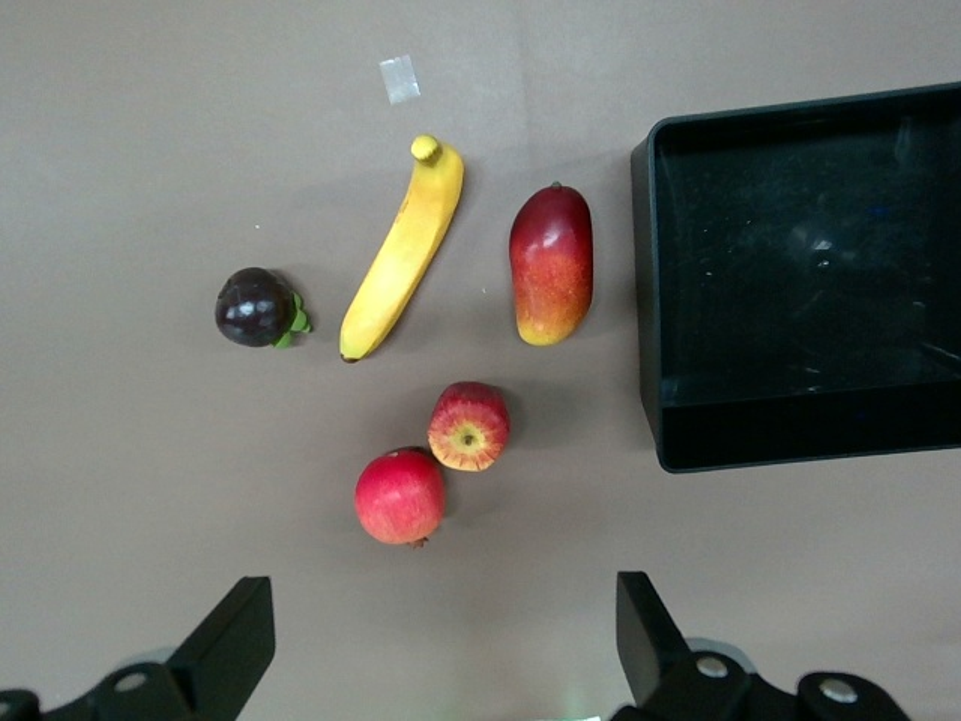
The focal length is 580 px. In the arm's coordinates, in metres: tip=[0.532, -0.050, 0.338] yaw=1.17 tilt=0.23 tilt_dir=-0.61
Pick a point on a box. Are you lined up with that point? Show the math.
Box: at (799, 226)
Spot straight below the gripper: (491, 313)
Offset right in the image ≈ 0.245 m
Offset up in the image ≈ 0.069 m
Image right, in the arm's axes = (cos(yaw), sin(yaw)) = (cos(1.17), sin(1.17)) = (0.390, 0.921)
Image up, in the arm's axes = (-sin(yaw), cos(yaw)) = (-0.921, 0.390)
Move = offset right × image right + offset up × image up = 0.245 × (0.390, 0.921) + 0.069 × (-0.921, 0.390) = (0.032, 0.253) m
New position = tip + move = (0.532, -0.050) + (0.032, 0.253) = (0.564, 0.203) m
Length of the move = √(0.032² + 0.253²) = 0.255 m
Lined up (within 0.02 m)? 0.255 ≥ 0.02, so no
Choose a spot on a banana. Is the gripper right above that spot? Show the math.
Banana: at (425, 214)
Spot straight below the gripper: (491, 313)
Offset right in the image ≈ -0.046 m
Offset up in the image ≈ 0.085 m
Image right, in the arm's axes = (cos(yaw), sin(yaw)) = (cos(1.17), sin(1.17)) = (0.390, 0.921)
Image up, in the arm's axes = (-sin(yaw), cos(yaw)) = (-0.921, 0.390)
Move = offset right × image right + offset up × image up = -0.046 × (0.390, 0.921) + 0.085 × (-0.921, 0.390) = (-0.096, -0.009) m
New position = tip + move = (0.532, -0.050) + (-0.096, -0.009) = (0.436, -0.059) m
Length of the move = √((-0.096)² + (-0.009)²) = 0.096 m
Lined up (within 0.02 m)? 0.096 ≥ 0.02, so no
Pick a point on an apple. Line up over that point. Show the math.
Apple: at (469, 428)
Spot straight below the gripper: (491, 313)
Offset right in the image ≈ -0.017 m
Offset up in the image ≈ -0.078 m
Image right, in the arm's axes = (cos(yaw), sin(yaw)) = (cos(1.17), sin(1.17)) = (0.390, 0.921)
Image up, in the arm's axes = (-sin(yaw), cos(yaw)) = (-0.921, 0.390)
Move = offset right × image right + offset up × image up = -0.017 × (0.390, 0.921) + (-0.078) × (-0.921, 0.390) = (0.065, -0.046) m
New position = tip + move = (0.532, -0.050) + (0.065, -0.046) = (0.597, -0.096) m
Length of the move = √(0.065² + (-0.046)²) = 0.080 m
Already lined up (within 0.02 m)? 0.080 ≥ 0.02, so no
